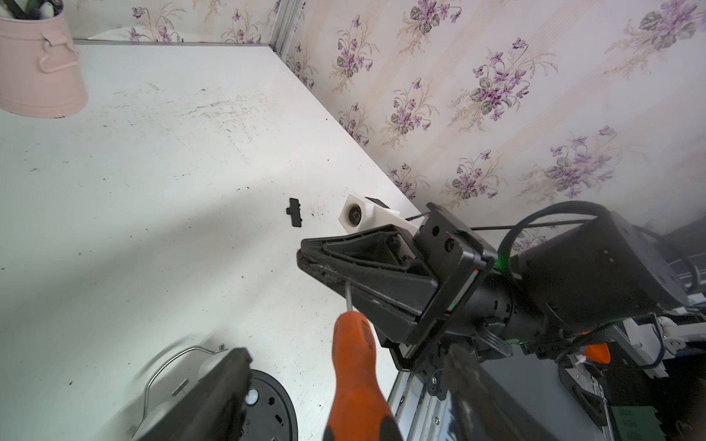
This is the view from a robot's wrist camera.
Query: Which direction of camera yaw, right or left, would take the handle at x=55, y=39 farther from the middle of the image?
A. left
B. right
Result: B
Query: If the image centre were the origin and the x-axis pointed left, would the handle's x value be negative or positive?
A. positive
B. negative
Result: A
